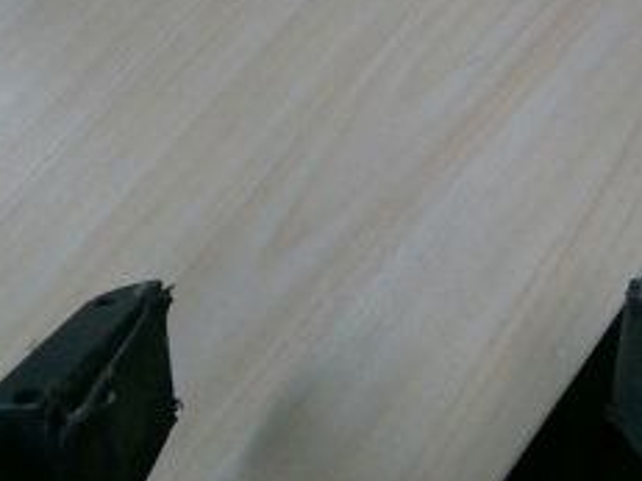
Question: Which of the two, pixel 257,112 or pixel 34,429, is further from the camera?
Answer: pixel 257,112

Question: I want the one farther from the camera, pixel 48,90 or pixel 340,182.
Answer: pixel 48,90

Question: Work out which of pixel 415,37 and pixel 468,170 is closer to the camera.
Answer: pixel 468,170

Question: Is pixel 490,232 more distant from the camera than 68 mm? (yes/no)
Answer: yes

